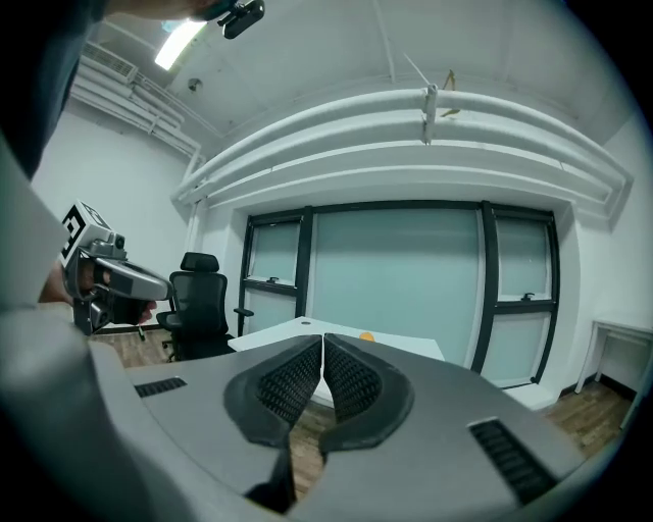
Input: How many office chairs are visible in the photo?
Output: There is one office chair visible.
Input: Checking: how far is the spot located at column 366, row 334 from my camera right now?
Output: 71 centimeters
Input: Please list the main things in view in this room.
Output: Office chair, white desk, windows, ceiling pipes, ceiling light, handheld device, gripper jaws
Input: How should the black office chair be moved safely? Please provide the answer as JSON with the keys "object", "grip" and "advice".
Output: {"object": "black office chair", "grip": "the sides of the backrest", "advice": "Push it slowly across the floor and keep it clear of the desk."}
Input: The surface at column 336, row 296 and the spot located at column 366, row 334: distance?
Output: 78 centimeters
